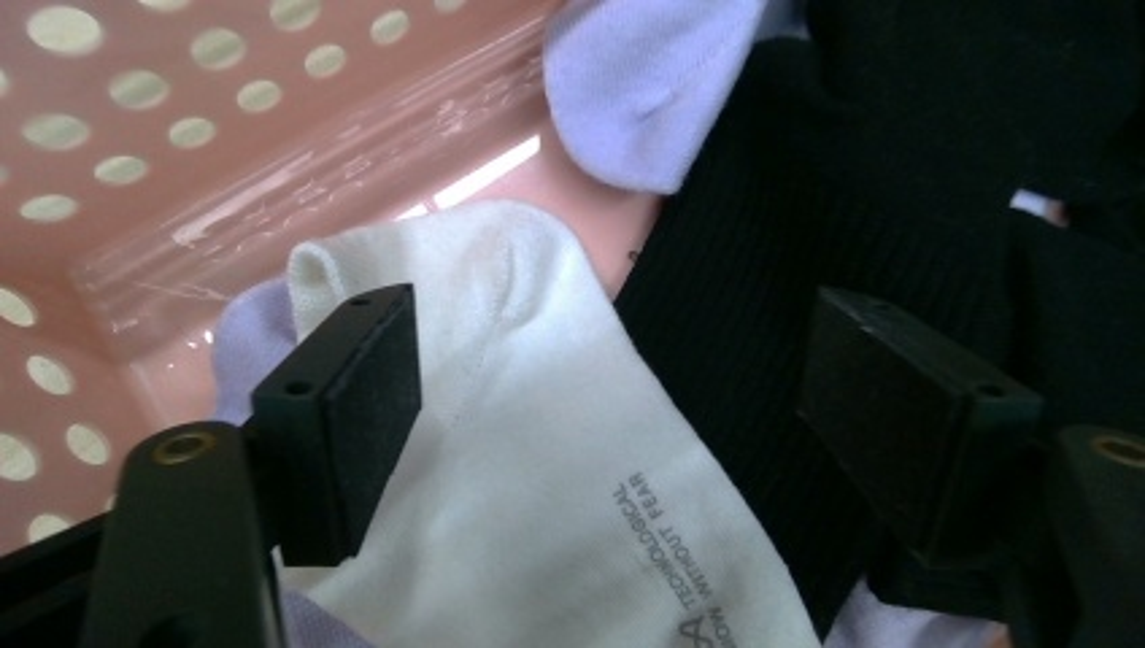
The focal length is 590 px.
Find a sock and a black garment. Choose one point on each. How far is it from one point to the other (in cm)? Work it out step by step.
Sock: pixel (646, 58), depth: about 12.6 cm
Black garment: pixel (860, 168), depth: about 11.3 cm
Offset across the image: about 4.8 cm
Depth offset = 12.6 - 11.3 = 1.3 cm
Distance = sqrt(offset across the image^2 + depth offset^2) = sqrt(4.8^2 + 1.3^2) = 5.0 cm
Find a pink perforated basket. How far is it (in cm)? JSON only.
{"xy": [225, 128], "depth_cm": 11.9}
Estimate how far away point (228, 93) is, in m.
0.113
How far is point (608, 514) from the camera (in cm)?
10.4
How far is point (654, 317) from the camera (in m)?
0.134
